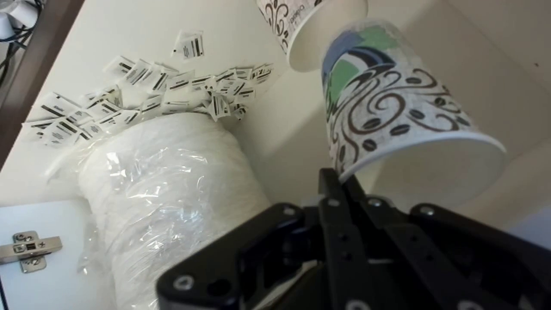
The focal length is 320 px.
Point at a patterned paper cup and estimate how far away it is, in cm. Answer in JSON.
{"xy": [408, 142], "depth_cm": 13.2}
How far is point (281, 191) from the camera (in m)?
0.531
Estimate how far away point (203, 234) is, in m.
0.343
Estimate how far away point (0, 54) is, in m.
0.868
